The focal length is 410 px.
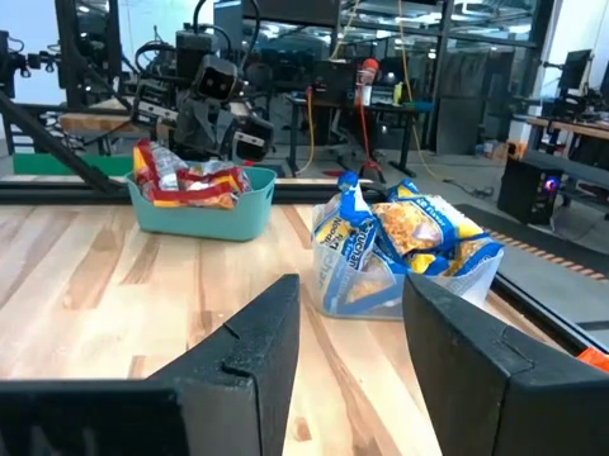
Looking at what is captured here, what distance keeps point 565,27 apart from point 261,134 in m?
4.515

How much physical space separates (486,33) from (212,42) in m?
4.524

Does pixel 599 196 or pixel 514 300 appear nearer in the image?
pixel 514 300

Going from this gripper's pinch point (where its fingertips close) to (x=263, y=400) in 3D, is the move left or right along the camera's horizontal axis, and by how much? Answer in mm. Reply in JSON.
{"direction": "left", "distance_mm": 21}

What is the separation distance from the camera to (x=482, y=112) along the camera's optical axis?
4416 mm

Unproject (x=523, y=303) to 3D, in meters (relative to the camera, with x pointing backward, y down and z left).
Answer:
(-0.449, 0.084, -0.245)

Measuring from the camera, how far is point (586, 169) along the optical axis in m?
2.823

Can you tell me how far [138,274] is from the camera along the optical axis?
19.14 inches

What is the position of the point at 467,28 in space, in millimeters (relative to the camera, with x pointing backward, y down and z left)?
(-4152, -2058, -1681)

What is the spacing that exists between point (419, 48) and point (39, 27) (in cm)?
325.7

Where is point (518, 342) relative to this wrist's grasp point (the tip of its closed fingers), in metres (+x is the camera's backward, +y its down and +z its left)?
(0.041, 0.001, -0.021)

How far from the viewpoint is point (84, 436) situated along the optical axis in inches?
1.41

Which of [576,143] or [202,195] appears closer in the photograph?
[202,195]

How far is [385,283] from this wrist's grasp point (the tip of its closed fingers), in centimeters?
30.6

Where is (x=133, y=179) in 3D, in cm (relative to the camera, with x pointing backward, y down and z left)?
(-60.1, -7.0, 24.4)

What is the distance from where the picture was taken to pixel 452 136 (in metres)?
4.439

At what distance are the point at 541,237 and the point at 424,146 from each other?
1863 millimetres

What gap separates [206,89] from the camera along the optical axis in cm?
55.7

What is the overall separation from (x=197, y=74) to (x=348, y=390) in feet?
1.456

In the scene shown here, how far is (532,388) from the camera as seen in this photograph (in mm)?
55

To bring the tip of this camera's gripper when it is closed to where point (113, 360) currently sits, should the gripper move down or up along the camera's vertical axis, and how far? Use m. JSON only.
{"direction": "down", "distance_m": 0.092}

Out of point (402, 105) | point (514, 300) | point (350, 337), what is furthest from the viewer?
point (402, 105)

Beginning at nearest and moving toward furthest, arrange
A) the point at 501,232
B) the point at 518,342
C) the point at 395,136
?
the point at 518,342, the point at 501,232, the point at 395,136

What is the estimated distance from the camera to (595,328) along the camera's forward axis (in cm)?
187.4

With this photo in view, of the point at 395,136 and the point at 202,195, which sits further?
the point at 395,136

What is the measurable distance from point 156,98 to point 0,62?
189.7cm

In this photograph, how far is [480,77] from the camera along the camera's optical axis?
430.9 cm
